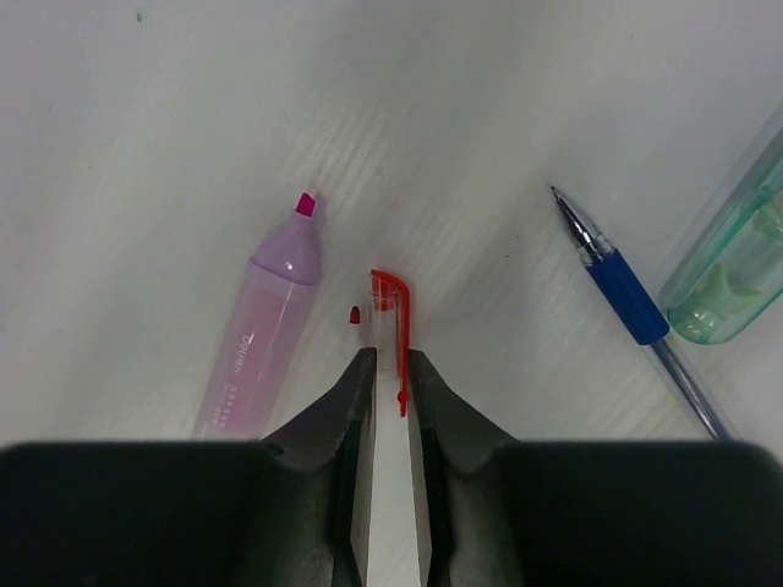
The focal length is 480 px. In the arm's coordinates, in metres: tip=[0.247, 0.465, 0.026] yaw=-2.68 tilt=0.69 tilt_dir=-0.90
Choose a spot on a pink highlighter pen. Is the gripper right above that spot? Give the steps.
Pink highlighter pen: pixel (262, 336)
Going straight down, the gripper lands at: (396, 350)
Gap right in the picture ≈ -0.042 m
Gap up in the picture ≈ 0.007 m
Picture right, in the arm's axes = (cos(yaw), sin(yaw)) = (cos(-2.68), sin(-2.68)) = (-0.895, -0.445)
Picture up, in the arm's axes = (-sin(yaw), cos(yaw)) = (0.445, -0.895)
Move = gap right × picture right + gap up × picture up = -0.042 × (-0.895, -0.445) + 0.007 × (0.445, -0.895) = (0.041, 0.012) m
New position = tip + move = (0.247, 0.465) + (0.041, 0.012) = (0.288, 0.477) m
Distance to move = √(0.041² + 0.012²) = 0.043 m
Lined up (within 0.02 m)? 0.043 ≥ 0.02, so no
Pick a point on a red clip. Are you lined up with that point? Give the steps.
Red clip: pixel (392, 311)
Going straight down, the gripper lands at: (396, 350)
Gap right in the picture ≈ -0.002 m
Gap up in the picture ≈ 0.014 m
Picture right, in the arm's axes = (cos(yaw), sin(yaw)) = (cos(-2.68), sin(-2.68)) = (-0.895, -0.445)
Picture up, in the arm's axes = (-sin(yaw), cos(yaw)) = (0.445, -0.895)
Move = gap right × picture right + gap up × picture up = -0.002 × (-0.895, -0.445) + 0.014 × (0.445, -0.895) = (0.008, -0.012) m
New position = tip + move = (0.247, 0.465) + (0.008, -0.012) = (0.255, 0.453) m
Distance to move = √(0.008² + (-0.012)²) = 0.014 m
Lined up (within 0.02 m)? 0.014 < 0.02, so yes
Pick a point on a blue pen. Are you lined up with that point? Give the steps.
Blue pen: pixel (623, 294)
Going straight down, the gripper lands at: (396, 350)
Gap right in the picture ≈ 0.068 m
Gap up in the picture ≈ 0.022 m
Picture right, in the arm's axes = (cos(yaw), sin(yaw)) = (cos(-2.68), sin(-2.68)) = (-0.895, -0.445)
Picture up, in the arm's axes = (-sin(yaw), cos(yaw)) = (0.445, -0.895)
Move = gap right × picture right + gap up × picture up = 0.068 × (-0.895, -0.445) + 0.022 × (0.445, -0.895) = (-0.051, -0.050) m
New position = tip + move = (0.247, 0.465) + (-0.051, -0.050) = (0.196, 0.415) m
Distance to move = √((-0.051)² + (-0.050)²) = 0.071 m
Lined up (within 0.02 m)? 0.071 ≥ 0.02, so no
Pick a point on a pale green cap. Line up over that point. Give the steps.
Pale green cap: pixel (735, 262)
Going straight down, the gripper lands at: (396, 350)
Gap right in the picture ≈ 0.097 m
Gap up in the picture ≈ 0.032 m
Picture right, in the arm's axes = (cos(yaw), sin(yaw)) = (cos(-2.68), sin(-2.68)) = (-0.895, -0.445)
Picture up, in the arm's axes = (-sin(yaw), cos(yaw)) = (0.445, -0.895)
Move = gap right × picture right + gap up × picture up = 0.097 × (-0.895, -0.445) + 0.032 × (0.445, -0.895) = (-0.073, -0.072) m
New position = tip + move = (0.247, 0.465) + (-0.073, -0.072) = (0.174, 0.393) m
Distance to move = √((-0.073)² + (-0.072)²) = 0.103 m
Lined up already (within 0.02 m)? 0.103 ≥ 0.02, so no
